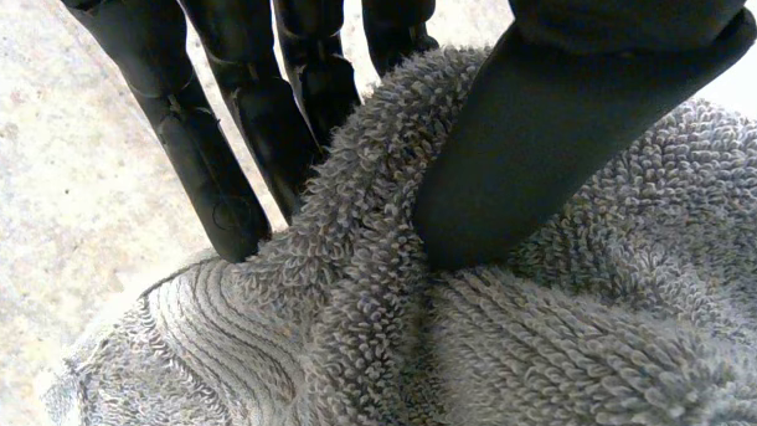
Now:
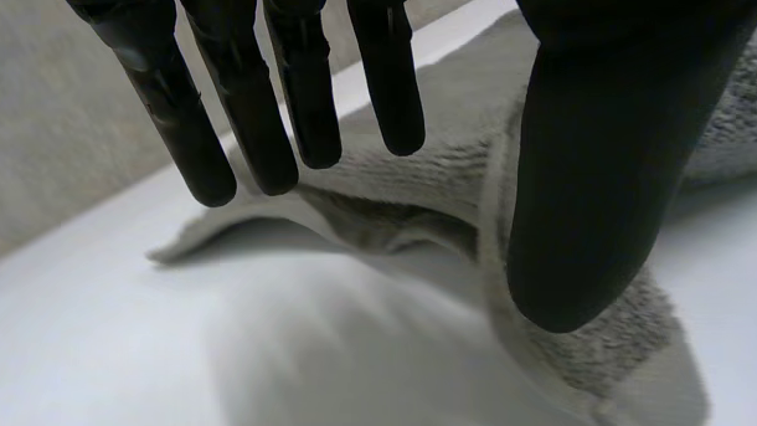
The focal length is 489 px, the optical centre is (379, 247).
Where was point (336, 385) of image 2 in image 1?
out of view
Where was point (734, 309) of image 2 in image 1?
out of view
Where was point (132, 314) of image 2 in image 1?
out of view
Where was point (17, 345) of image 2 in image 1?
out of view
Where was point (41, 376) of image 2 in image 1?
out of view
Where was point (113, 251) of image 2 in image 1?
out of view
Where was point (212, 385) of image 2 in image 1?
out of view
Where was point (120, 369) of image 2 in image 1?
out of view
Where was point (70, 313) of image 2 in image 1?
out of view
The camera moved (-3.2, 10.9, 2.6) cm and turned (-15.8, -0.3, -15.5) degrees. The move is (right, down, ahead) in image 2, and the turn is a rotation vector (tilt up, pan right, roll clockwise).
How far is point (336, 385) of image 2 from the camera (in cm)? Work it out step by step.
In image 1: out of view, so can't triangulate
Depth by eye ≈ 23.4 cm
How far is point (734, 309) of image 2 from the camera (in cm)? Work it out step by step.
In image 1: out of view, so can't triangulate
Depth by eye ≈ 19.1 cm
